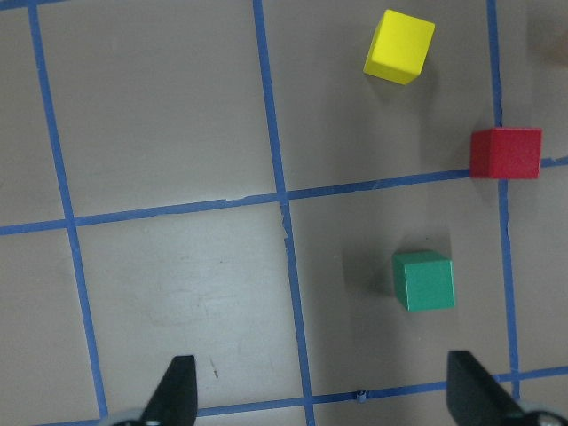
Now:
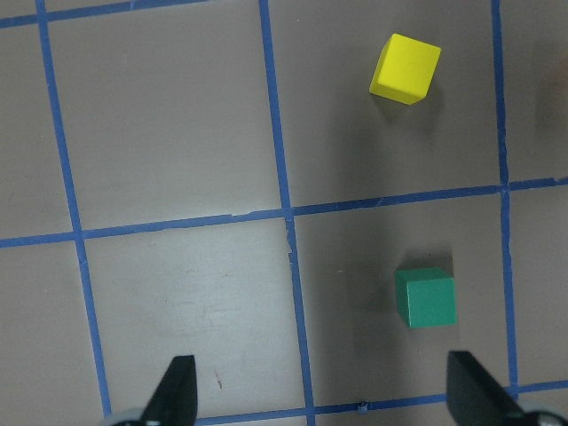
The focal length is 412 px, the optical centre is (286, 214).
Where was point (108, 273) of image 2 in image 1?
[101, 261]
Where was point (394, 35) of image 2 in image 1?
[387, 12]
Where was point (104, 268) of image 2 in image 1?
[96, 256]
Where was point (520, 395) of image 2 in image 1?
[521, 383]
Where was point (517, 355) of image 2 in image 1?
[519, 340]
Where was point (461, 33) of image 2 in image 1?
[456, 12]
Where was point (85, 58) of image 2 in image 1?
[76, 42]
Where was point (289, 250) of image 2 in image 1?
[285, 235]
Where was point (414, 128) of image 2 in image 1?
[410, 109]
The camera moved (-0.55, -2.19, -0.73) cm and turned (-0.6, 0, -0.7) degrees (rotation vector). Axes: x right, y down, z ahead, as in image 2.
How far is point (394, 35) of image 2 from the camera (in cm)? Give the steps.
Match in image 1: (387, 12)
Lens distortion: small
Corrected for the turn = (387, 12) rotated by (0.6, 0, 0.7) degrees = (390, 8)
Shift in y = 8 - 35 = -27 px
Pixels from centre = 8 - 214 = -206 px
Depth = (focal length * move down - pixels from centre * move ahead) / shift = (412 * (-2.19) - (-206) * (-0.73)) / (-27) = (-902.28 - 150.38) / (-27) = -1052.66 / (-27) = 39.0 cm
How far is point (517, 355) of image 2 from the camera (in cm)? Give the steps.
Match in image 1: (519, 340)
Lens distortion: small
Corrected for the turn = (519, 340) rotated by (0.6, 0, 0.7) degrees = (517, 338)
Shift in y = 338 - 355 = -17 px
Pixels from centre = 338 - 214 = 124 px
Depth = (focal length * move down - pixels from centre * move ahead) / shift = (412 * (-2.19) - 124 * (-0.73)) / (-17) = (-902.28 - (-90.52)) / (-17) = -811.76 / (-17) = 47.8 cm
